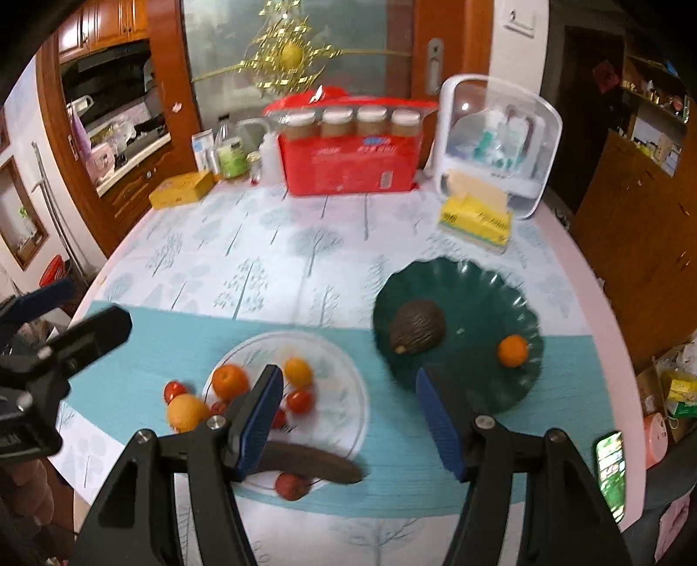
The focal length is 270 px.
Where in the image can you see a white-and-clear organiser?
(501,144)

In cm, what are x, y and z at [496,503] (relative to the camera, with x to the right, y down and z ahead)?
(3.6, 4.9, 4.3)

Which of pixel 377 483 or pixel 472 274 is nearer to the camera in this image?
pixel 377 483

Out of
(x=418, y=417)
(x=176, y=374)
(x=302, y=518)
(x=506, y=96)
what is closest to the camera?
(x=302, y=518)

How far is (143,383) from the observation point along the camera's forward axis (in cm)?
28.0

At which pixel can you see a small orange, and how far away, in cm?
(513,351), 27.4 cm

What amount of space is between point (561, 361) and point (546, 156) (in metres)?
0.40

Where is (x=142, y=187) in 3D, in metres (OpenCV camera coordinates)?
(-1.248, -0.677, 1.137)

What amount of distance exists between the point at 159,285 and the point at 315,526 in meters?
0.45

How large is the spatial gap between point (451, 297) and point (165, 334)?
0.43 meters

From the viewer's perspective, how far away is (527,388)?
9.93 inches

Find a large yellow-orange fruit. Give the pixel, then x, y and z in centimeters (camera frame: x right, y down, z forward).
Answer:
(186, 412), at (-17.1, 11.8, 22.3)

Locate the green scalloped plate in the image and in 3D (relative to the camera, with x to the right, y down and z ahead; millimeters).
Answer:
(479,296), at (191, -4, 359)

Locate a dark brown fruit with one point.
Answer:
[418, 327]

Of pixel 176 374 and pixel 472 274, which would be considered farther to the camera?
pixel 472 274

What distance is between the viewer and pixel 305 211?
1.670ft

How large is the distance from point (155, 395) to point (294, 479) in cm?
22.4

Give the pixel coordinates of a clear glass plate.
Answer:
[336, 418]

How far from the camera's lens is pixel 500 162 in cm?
41.8

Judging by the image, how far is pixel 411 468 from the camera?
0.758ft

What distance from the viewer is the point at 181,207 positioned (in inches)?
22.18

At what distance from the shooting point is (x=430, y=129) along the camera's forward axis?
0.53 meters

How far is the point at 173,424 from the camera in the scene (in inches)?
8.41
